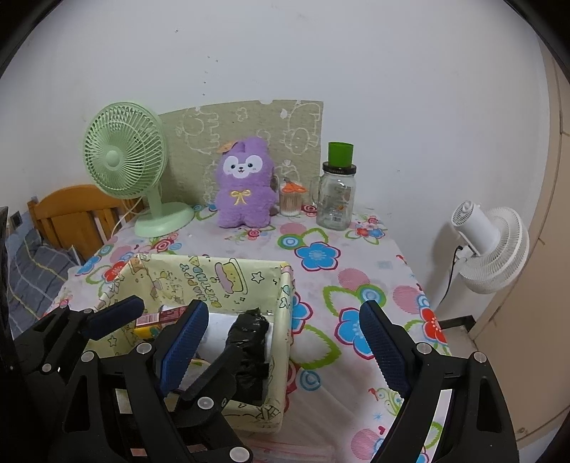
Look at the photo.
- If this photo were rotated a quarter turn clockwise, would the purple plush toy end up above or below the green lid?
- Above.
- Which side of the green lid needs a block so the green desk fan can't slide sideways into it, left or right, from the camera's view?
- Left.
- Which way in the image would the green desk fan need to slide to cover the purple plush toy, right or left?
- Right.
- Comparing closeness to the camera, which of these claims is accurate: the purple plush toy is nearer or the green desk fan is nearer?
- The green desk fan is nearer.
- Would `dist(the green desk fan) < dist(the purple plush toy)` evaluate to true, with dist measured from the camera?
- Yes.
